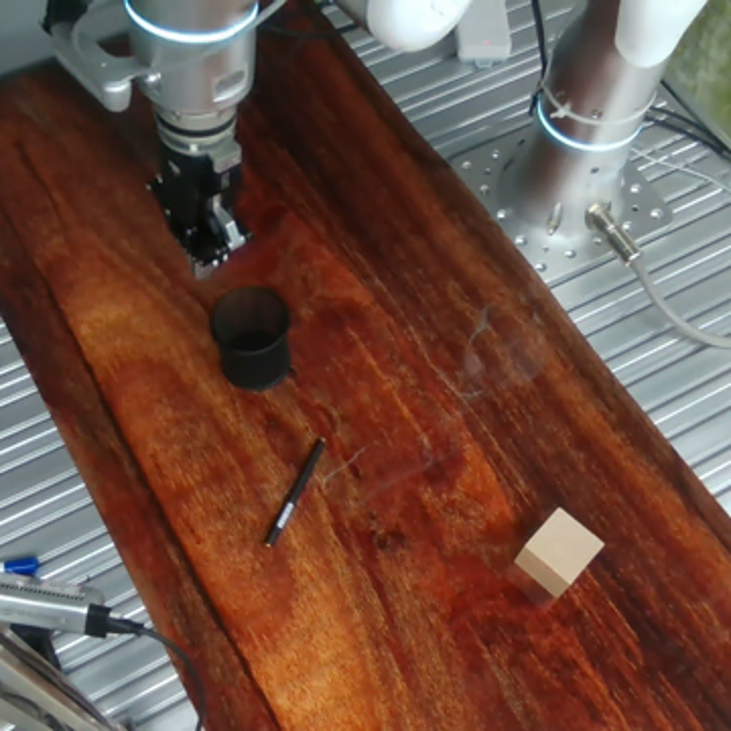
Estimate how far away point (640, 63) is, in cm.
96.4
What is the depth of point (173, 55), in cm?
71.2
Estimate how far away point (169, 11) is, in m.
0.676
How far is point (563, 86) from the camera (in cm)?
103.1
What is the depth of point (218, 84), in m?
0.736
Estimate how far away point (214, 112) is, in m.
0.757
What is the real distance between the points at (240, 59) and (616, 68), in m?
0.437
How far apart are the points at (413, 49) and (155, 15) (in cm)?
19.0
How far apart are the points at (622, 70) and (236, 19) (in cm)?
45.9
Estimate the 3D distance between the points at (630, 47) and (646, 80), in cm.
6.5
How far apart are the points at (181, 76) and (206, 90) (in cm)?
2.3
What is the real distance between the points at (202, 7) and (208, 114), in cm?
10.0
